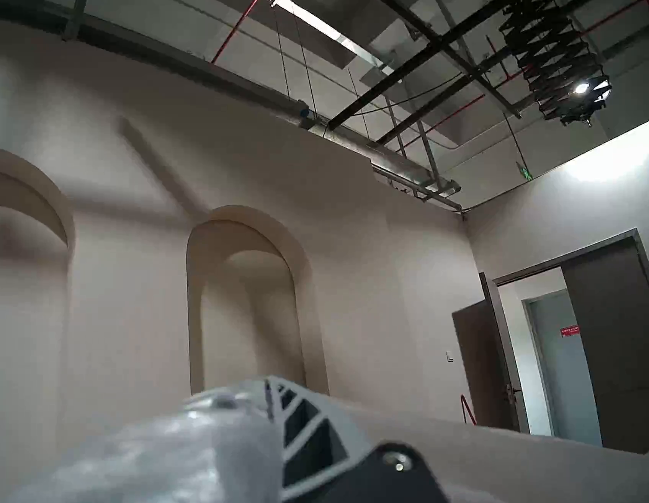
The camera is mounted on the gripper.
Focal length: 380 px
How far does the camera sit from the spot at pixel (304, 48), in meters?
4.345
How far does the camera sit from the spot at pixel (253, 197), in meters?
2.127
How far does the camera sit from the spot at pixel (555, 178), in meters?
3.775
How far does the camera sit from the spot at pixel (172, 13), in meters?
3.451
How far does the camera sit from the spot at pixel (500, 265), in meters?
4.005
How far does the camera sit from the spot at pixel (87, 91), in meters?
1.633
